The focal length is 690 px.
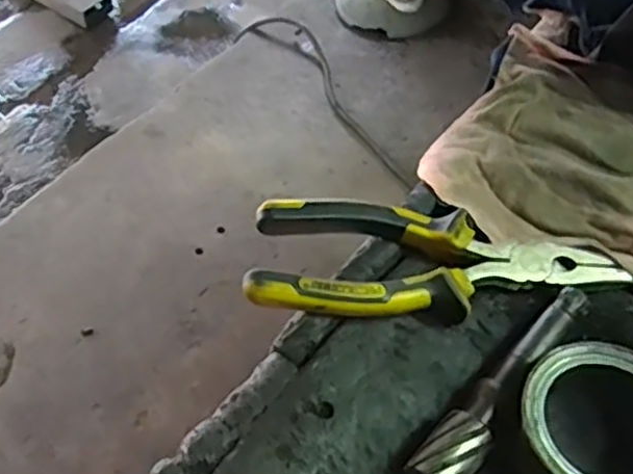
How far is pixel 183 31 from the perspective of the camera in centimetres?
235.5

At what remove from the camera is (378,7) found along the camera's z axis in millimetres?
1891

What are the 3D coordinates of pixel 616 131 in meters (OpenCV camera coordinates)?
(0.156, -0.057, 0.397)

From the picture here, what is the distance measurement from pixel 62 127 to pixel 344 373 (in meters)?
1.906

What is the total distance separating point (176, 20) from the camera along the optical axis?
2.376m

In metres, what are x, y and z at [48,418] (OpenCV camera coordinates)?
(-0.480, 0.327, 1.200)

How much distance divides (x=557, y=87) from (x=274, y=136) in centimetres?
115.4

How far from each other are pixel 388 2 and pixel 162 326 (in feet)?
3.606

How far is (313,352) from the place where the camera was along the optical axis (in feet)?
1.088

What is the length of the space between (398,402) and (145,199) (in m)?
1.200

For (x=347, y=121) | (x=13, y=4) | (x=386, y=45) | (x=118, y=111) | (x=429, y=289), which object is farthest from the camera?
(x=13, y=4)

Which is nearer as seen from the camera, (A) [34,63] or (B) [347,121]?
(B) [347,121]

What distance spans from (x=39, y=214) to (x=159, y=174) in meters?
0.282

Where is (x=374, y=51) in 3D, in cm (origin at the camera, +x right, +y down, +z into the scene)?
(14.8, -49.5, 187.3)

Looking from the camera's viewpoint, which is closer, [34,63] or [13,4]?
[34,63]

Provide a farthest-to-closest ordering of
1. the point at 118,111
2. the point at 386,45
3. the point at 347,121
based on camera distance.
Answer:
1. the point at 118,111
2. the point at 386,45
3. the point at 347,121

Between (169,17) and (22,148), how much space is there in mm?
757

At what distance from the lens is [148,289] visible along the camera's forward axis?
135.9cm

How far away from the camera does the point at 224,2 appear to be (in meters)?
2.412

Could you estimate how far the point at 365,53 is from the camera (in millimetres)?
1861

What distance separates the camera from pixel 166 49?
2.277 metres

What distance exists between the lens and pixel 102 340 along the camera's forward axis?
1.303 m
